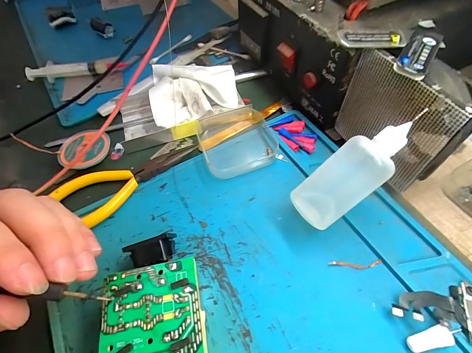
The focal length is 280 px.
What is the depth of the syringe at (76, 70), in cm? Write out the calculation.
Opposite edges: (25, 76), (128, 63)
Actual span ≈ 12.1 cm
Span in pixels = √((128 − 25)² + (76 − 63)²) = 104 px
Depth = focal length × actual span ÷ span in pixels = 280 × 12.1 ÷ 104 = 32.6 cm
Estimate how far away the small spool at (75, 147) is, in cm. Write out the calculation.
Opposite edges: (57, 159), (110, 140)
Actual span ≈ 5.2 cm
Span in pixels = √((110 − 57)² + (159 − 140)²) = 56 px
Depth = focal length × actual span ÷ span in pixels = 280 × 5.2 ÷ 56 = 26.0 cm
